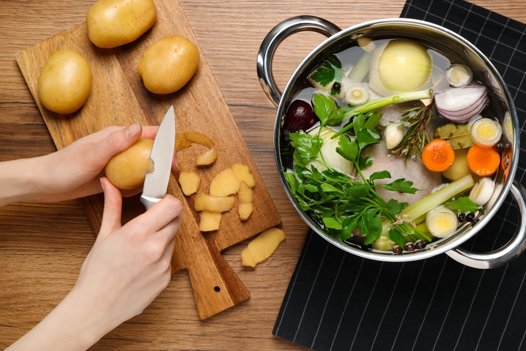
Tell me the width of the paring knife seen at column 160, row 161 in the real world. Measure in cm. 2.4
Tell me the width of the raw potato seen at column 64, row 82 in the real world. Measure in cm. 6.2
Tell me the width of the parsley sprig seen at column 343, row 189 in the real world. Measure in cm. 10.8
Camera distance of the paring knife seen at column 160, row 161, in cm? 52.2
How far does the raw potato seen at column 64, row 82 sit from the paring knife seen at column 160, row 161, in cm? 15.9
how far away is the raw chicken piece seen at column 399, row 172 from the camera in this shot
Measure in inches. 20.6
